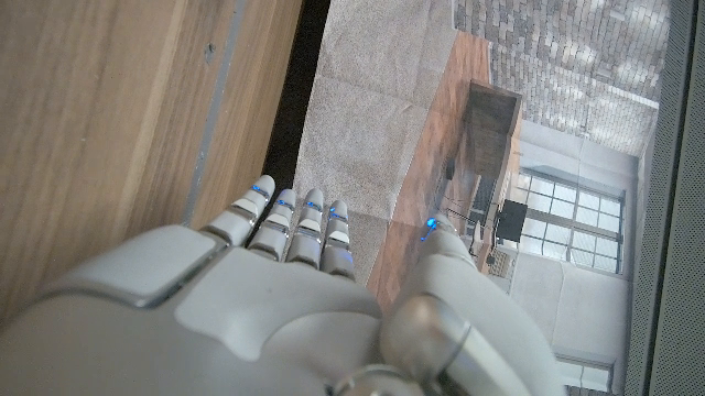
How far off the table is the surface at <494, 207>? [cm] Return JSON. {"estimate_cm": 47.2}
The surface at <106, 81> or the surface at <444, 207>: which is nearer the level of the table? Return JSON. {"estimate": "surface at <106, 81>"}
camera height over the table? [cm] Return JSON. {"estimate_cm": 11.6}
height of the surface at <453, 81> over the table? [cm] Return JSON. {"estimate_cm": 32.7}
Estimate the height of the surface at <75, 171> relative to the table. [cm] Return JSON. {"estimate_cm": 0.0}
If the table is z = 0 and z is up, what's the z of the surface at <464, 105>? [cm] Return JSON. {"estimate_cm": 36.1}
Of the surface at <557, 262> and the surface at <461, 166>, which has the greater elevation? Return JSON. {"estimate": "surface at <557, 262>"}
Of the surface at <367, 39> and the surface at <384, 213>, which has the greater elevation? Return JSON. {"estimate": "surface at <384, 213>"}
